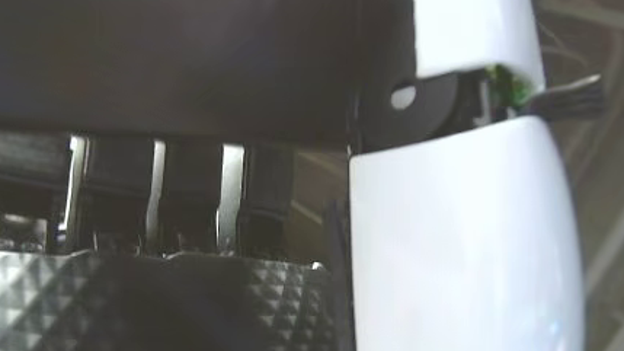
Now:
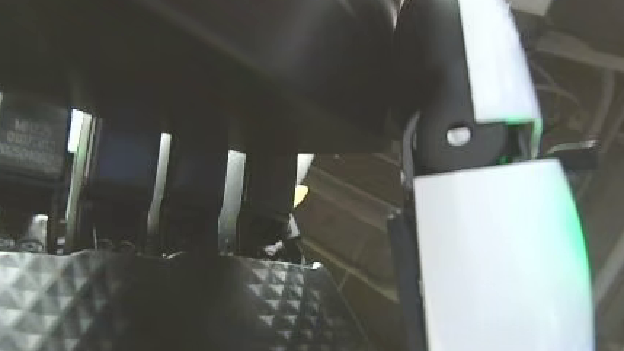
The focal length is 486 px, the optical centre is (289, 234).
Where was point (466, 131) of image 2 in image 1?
moved
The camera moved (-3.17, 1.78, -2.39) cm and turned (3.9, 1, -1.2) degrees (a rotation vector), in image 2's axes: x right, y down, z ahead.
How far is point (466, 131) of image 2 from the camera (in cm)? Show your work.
In image 1: it moved, so can't triangulate
Depth ≈ 6.5 cm
